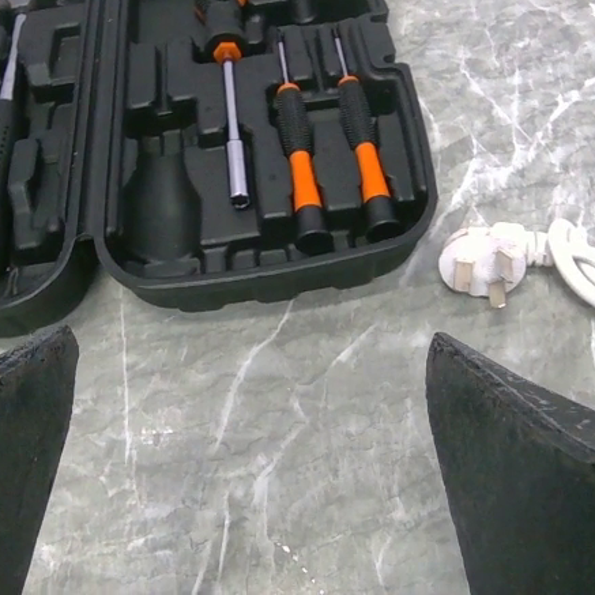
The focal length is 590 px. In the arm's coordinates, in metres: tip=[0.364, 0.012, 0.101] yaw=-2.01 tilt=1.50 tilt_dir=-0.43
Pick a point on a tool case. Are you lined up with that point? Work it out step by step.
Tool case: at (121, 207)
Where the gripper would land if lowered straight down: (282, 453)
Error right in the image ≈ -0.067 m
Error up in the image ≈ 0.097 m
Image right, in the arm's axes = (cos(yaw), sin(yaw)) = (cos(-2.01), sin(-2.01)) = (-0.425, -0.905)
Image up, in the arm's axes = (-sin(yaw), cos(yaw)) = (0.905, -0.425)
Move = error right × image right + error up × image up = -0.067 × (-0.425, -0.905) + 0.097 × (0.905, -0.425) = (0.116, 0.019) m
New position = tip + move = (0.364, 0.012) + (0.116, 0.019) = (0.480, 0.031) m
Length of the move = √(0.116² + 0.019²) = 0.118 m
Lined up (within 0.02 m)? 0.118 ≥ 0.02, so no
